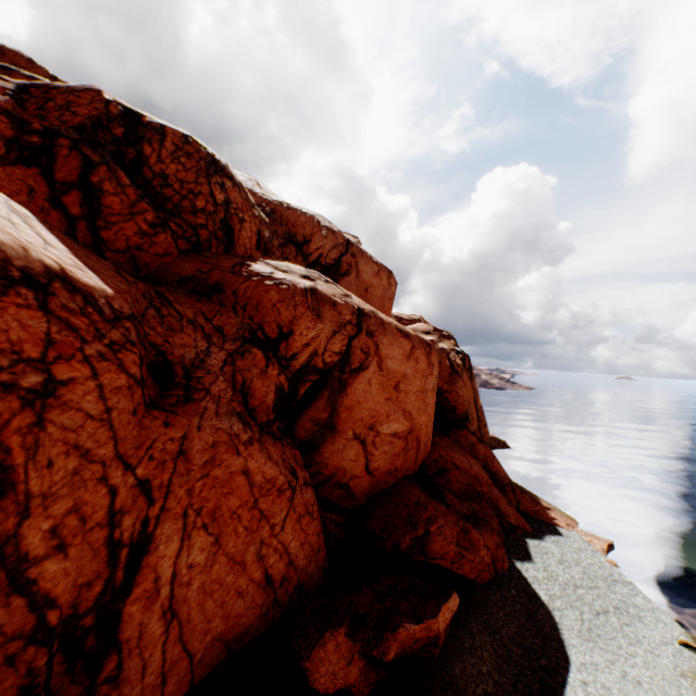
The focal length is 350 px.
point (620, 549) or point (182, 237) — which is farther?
point (620, 549)

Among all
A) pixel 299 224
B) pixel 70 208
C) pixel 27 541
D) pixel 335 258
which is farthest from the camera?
pixel 335 258

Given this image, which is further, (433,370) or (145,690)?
(433,370)

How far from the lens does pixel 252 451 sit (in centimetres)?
1210

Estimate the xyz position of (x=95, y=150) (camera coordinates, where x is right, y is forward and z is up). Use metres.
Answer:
(-9.70, 13.35, 7.57)

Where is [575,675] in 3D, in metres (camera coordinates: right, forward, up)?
(8.13, 12.41, -11.70)

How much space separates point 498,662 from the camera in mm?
12312

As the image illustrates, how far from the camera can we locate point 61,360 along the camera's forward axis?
22.5 feet

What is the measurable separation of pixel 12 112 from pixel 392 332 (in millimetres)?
18977

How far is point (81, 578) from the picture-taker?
7492 mm

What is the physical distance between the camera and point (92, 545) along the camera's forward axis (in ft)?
25.2

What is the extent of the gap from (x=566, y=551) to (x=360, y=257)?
28.1 meters

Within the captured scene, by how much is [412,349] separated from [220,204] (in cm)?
1389

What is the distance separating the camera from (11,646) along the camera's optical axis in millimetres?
6090

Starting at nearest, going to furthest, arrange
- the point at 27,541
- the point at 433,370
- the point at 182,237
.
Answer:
the point at 27,541 < the point at 182,237 < the point at 433,370

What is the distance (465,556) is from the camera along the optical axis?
53.5 feet

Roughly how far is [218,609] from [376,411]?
11748 mm

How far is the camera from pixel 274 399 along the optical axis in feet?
48.5

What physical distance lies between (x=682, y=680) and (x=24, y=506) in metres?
21.7

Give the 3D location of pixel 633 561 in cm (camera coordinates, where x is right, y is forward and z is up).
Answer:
(1834, 2236, -1373)

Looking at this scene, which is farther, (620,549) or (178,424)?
(620,549)

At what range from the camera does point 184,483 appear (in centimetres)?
984

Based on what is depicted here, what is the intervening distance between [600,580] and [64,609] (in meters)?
24.1
